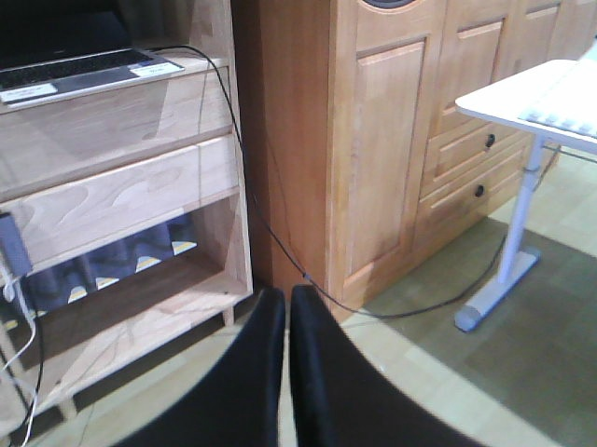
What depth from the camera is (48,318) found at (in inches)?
48.23

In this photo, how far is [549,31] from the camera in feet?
5.149

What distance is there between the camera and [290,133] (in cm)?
111.3

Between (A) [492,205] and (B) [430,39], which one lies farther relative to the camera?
(A) [492,205]

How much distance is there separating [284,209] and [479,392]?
669 millimetres

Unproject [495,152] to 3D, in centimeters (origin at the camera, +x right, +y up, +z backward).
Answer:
(74.1, 18.8, -164.9)

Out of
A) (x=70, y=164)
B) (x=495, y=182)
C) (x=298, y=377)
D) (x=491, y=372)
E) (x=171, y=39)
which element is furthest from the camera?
(x=495, y=182)

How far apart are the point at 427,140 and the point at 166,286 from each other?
0.848 meters

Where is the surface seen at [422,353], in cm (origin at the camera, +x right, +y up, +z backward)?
(36.2, -40.1, -124.8)

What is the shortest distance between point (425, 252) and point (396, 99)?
0.648 metres

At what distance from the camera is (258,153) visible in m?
1.244

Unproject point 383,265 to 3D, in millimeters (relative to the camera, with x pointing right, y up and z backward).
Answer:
(291, -185, -1395)

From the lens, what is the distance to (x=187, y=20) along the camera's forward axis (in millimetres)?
1050

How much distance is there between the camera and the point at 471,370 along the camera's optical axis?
3.942 ft

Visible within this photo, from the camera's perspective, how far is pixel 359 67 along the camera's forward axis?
0.980 meters

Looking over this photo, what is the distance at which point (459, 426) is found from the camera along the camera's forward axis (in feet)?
3.508

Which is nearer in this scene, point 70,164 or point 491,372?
point 70,164

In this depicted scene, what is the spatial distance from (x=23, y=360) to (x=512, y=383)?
1147 millimetres

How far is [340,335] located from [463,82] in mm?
1355

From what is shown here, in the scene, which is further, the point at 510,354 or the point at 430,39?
the point at 510,354

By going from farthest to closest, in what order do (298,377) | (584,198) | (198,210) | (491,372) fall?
(584,198), (198,210), (491,372), (298,377)

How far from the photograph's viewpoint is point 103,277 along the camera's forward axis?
4.552 feet

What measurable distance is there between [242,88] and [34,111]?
0.535 m
